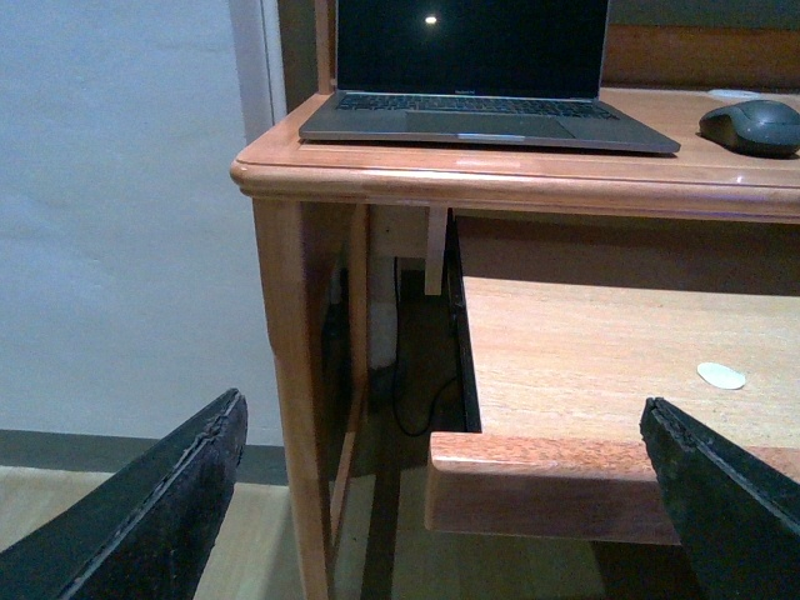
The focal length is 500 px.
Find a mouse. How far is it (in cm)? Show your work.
Location: (754, 125)
Endpoints: (747, 153), (753, 100)
Apparent span = √((753 − 747)² + (153 − 100)²) = 53 px
Actual span ≈ 4.5 cm
Depth = focal length × actual span / apparent span = 500 × 4.5 / 53 = 42.5 cm
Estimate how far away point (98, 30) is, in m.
0.559
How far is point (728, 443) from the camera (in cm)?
8.4
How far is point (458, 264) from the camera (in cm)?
40.6
